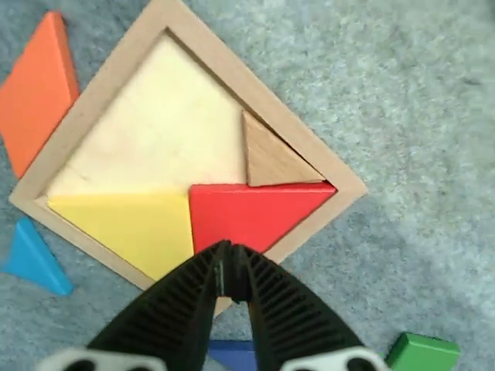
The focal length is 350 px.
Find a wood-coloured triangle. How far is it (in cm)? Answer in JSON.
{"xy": [274, 158], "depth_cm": 15.5}
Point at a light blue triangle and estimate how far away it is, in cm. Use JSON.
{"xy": [31, 258], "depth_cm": 17.7}
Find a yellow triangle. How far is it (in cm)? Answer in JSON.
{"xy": [128, 228], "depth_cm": 16.8}
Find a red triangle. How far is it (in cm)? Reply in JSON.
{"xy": [251, 212], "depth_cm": 16.3}
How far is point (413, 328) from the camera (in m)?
0.206
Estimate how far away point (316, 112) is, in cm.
15.2
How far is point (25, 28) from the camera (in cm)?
13.9
